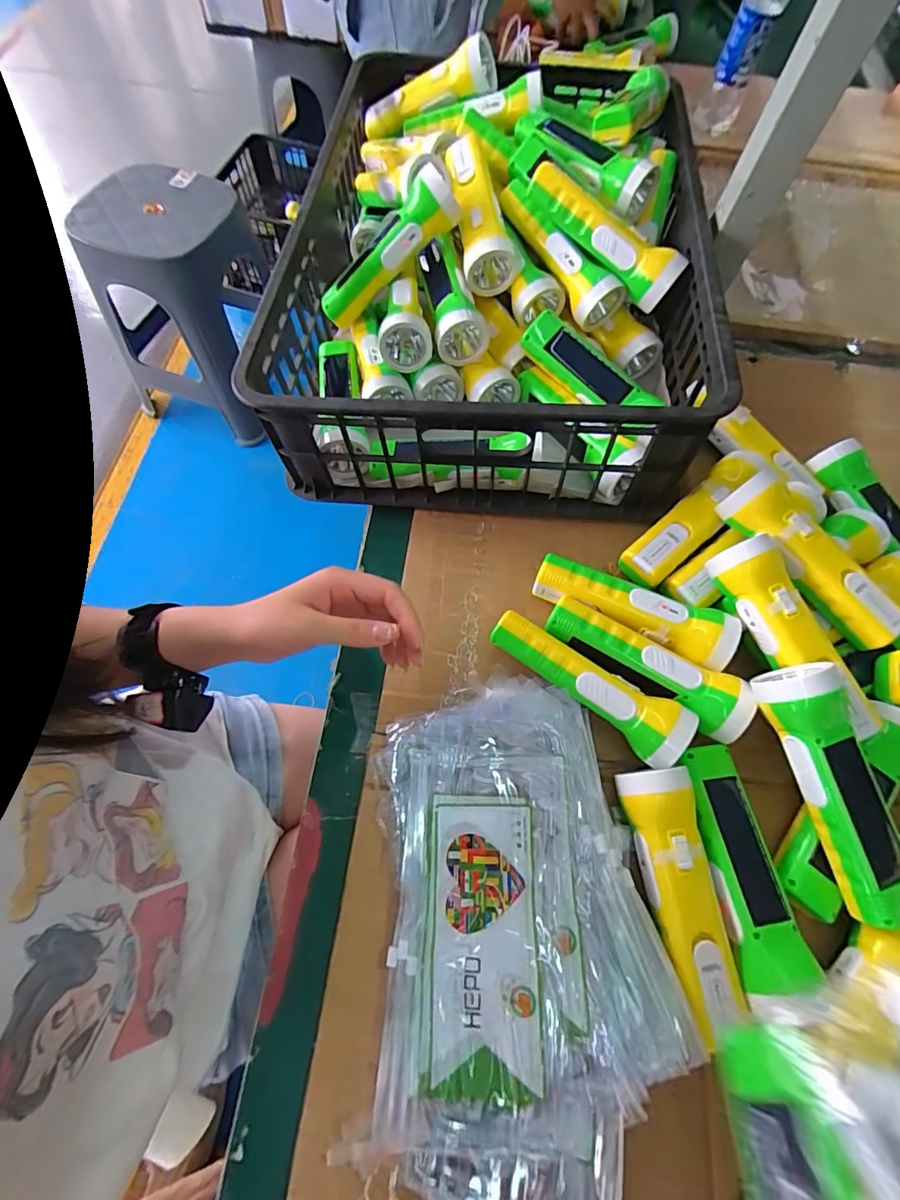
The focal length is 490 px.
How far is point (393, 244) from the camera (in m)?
0.486
